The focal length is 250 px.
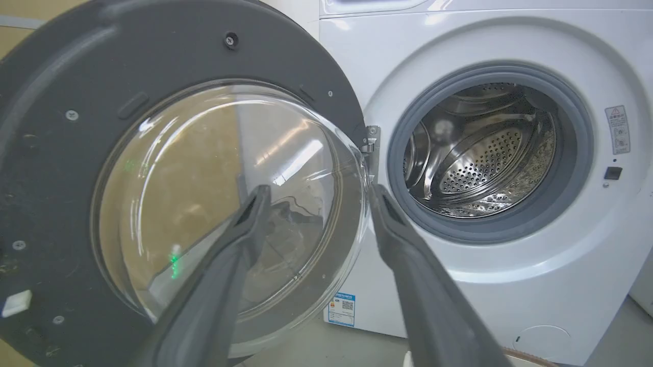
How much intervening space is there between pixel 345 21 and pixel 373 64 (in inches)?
3.31

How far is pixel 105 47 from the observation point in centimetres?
17.8

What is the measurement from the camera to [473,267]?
514mm

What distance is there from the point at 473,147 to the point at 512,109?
0.141m

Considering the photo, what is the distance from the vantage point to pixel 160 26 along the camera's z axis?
19.9 cm

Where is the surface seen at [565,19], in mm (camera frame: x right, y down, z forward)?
(348, -231, 333)

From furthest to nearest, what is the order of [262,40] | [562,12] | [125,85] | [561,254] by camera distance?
[561,254] → [562,12] → [262,40] → [125,85]

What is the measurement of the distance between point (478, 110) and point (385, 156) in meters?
0.429

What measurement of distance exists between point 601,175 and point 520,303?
290 millimetres

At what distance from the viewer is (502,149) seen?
2.358ft

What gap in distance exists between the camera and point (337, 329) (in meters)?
0.672

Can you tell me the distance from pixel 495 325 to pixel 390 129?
0.490 metres

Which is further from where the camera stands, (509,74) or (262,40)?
(509,74)

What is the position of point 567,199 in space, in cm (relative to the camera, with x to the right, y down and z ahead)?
(43.5, 3.7, 42.7)

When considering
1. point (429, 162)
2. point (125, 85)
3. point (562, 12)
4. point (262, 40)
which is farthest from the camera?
point (429, 162)

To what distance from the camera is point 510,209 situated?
0.488m

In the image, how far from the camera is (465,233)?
0.498 metres

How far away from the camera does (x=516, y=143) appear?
0.702 meters

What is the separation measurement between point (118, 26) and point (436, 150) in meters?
0.816

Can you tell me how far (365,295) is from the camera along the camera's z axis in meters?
0.593

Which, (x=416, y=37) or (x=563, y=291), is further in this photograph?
(x=563, y=291)

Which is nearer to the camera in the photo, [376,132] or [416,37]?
[416,37]

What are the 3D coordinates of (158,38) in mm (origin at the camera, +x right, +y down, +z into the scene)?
(-137, -116, 200)
